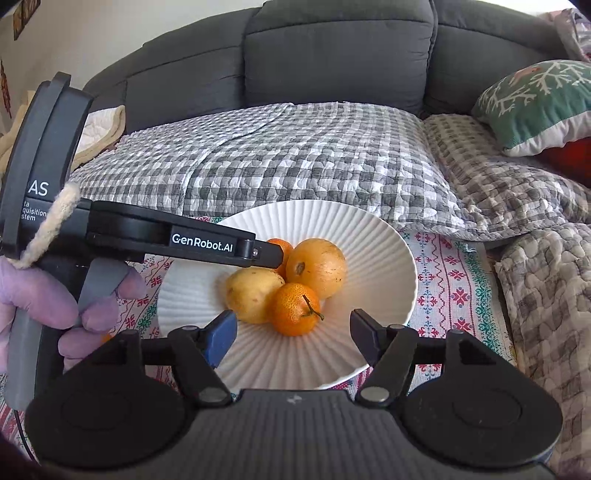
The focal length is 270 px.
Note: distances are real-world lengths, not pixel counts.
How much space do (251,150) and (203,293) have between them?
0.829 ft

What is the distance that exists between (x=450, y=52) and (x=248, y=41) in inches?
24.84

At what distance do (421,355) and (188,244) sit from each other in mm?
106

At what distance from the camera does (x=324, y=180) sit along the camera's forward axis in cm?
31.4

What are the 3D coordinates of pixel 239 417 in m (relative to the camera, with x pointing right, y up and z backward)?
(-0.011, -0.035, -0.049)

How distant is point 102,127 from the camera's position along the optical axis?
903 mm

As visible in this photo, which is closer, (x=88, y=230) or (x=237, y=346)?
(x=88, y=230)

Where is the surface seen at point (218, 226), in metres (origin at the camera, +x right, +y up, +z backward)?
(-0.036, 0.012, -0.131)

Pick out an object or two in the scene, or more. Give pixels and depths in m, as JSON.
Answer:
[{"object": "white ribbed bowl", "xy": [373, 236], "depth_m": 0.243}, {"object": "stemmed mandarin", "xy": [296, 308], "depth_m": 0.187}]

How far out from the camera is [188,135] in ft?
1.792

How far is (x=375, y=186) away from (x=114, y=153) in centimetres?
83.6

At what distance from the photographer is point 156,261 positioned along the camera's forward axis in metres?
0.312

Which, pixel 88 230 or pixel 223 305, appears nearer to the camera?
pixel 88 230

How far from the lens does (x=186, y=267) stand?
0.805 ft

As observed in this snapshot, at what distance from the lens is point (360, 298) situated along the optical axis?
0.688 feet

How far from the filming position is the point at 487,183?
0.269 m

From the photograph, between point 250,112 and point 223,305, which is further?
point 250,112

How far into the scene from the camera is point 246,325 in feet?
0.714
